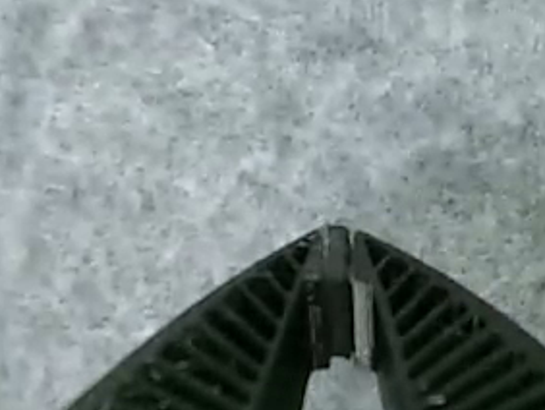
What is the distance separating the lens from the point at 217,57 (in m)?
0.139

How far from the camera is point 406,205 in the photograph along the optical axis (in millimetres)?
141

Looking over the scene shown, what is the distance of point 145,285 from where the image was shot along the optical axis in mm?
147

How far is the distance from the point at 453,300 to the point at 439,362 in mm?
12

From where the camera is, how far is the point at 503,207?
0.139 metres

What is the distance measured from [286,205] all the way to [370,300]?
1.11 inches

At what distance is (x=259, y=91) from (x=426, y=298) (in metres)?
0.046

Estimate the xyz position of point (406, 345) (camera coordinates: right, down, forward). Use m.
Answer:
(0.016, 0.017, 0.105)

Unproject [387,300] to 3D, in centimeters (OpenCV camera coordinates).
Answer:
(1.5, 1.2, 11.5)

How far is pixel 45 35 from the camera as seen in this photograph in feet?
0.463

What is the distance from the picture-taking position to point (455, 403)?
0.309 ft

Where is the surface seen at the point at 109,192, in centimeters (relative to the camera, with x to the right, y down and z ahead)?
(-2.6, -0.2, 14.5)

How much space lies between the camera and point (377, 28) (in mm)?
136

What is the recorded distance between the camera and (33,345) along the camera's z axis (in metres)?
0.150

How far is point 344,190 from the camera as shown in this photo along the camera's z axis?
0.463ft

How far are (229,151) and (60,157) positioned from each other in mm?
26

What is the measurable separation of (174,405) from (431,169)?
0.061 m

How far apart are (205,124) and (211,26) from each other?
16mm
